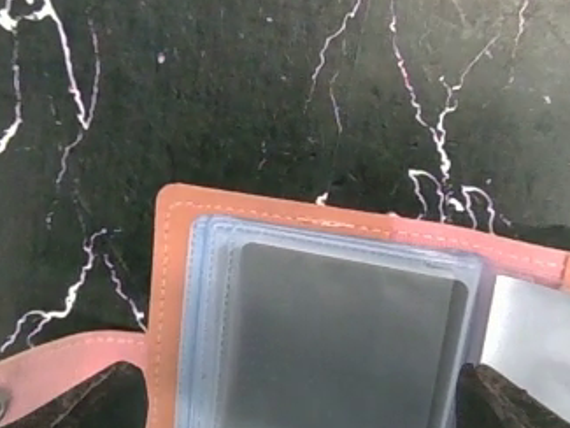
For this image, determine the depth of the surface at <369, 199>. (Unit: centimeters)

18.5 cm

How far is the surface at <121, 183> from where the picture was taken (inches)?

7.8 in

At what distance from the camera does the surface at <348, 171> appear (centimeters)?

18.5 cm

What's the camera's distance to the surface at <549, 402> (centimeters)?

17.0 cm

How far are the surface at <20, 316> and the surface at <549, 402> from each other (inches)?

5.6 in

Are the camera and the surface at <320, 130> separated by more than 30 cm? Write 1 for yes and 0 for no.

0

